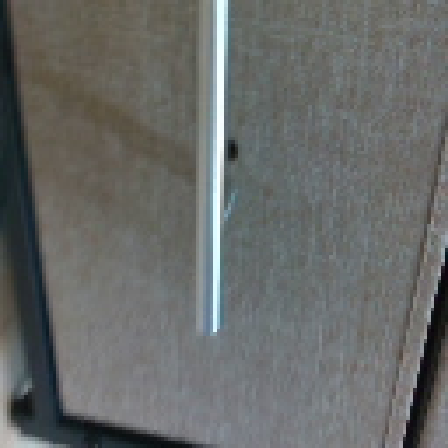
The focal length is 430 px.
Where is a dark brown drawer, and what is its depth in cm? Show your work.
Position in the image: (334, 229)
Endpoints: (40, 224), (425, 224)
Size in the image = 425 − 40 = 385 px
True size ≈ 17.6 cm
Depth = focal length × true size / size in the image = 430 × 17.6 / 385 = 19.7 cm
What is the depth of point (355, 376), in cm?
20.3
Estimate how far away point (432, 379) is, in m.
0.200
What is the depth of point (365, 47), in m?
0.159
